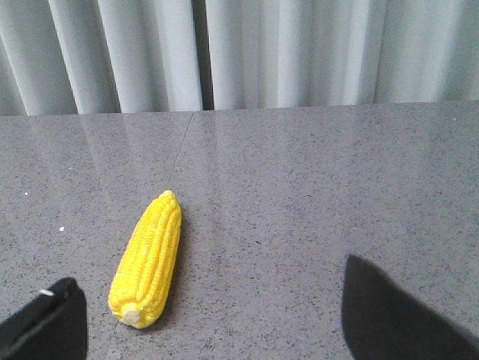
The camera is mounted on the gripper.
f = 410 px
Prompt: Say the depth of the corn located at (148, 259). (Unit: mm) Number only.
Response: 364

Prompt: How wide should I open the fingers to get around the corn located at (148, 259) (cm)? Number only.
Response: 4.9

